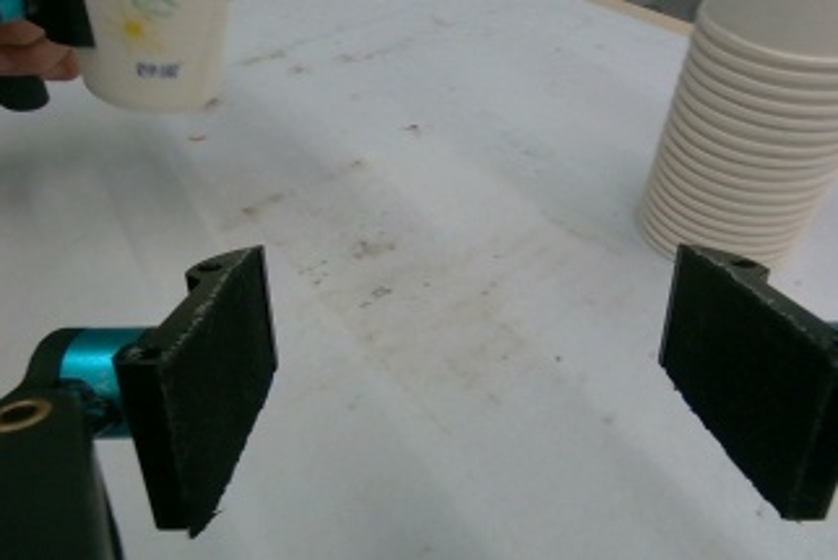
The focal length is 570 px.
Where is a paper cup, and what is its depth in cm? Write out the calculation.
Location: (149, 63)
Endpoints: (79, 56), (219, 56)
Size in the image = 219 - 79 = 140 px
Actual size ≈ 5.0 cm
Depth = focal length · actual size / size in the image = 570 · 5.0 / 140 = 20.4 cm
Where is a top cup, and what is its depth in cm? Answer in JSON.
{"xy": [823, 29], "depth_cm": 17.9}
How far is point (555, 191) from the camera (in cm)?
30.2
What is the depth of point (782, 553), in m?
0.172
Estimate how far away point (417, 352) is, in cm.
23.1
